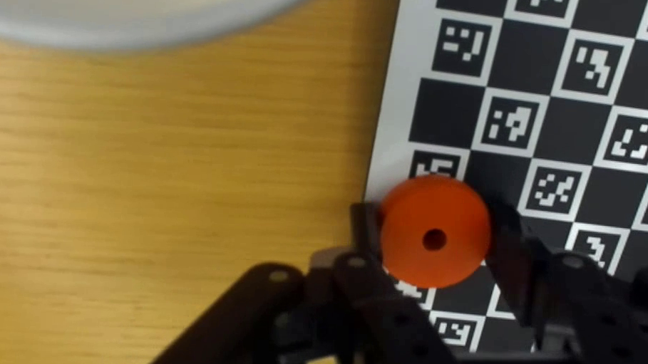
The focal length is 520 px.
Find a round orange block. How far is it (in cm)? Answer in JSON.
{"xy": [437, 238], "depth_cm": 16.5}
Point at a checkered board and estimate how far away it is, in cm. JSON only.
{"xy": [582, 96], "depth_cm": 15.9}
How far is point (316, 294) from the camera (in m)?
0.121
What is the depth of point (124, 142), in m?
0.171
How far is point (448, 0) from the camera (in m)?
0.148
